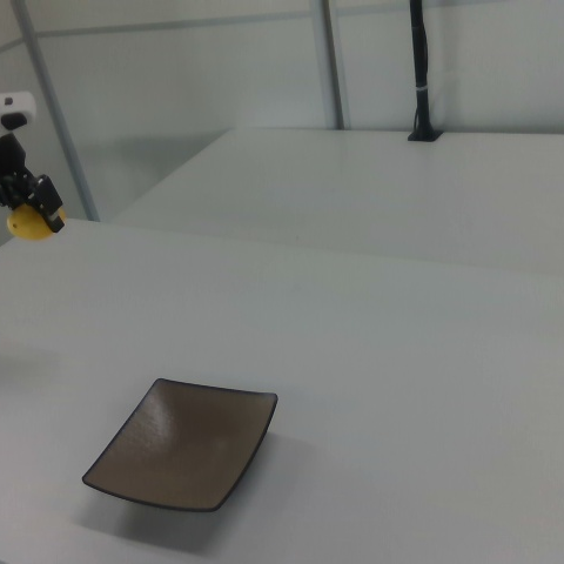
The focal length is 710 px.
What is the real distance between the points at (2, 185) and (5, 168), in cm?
5.6
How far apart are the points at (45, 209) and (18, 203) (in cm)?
8.3
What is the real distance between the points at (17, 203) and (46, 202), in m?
0.099
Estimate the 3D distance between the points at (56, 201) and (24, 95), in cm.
16.0
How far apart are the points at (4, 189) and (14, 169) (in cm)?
5.8
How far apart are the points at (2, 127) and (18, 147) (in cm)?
5.4
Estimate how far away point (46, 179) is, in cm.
104.6
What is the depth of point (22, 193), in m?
1.066
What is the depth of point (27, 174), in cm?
105.5
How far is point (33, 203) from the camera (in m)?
1.075
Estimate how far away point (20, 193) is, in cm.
106.4
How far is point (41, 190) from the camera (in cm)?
104.3
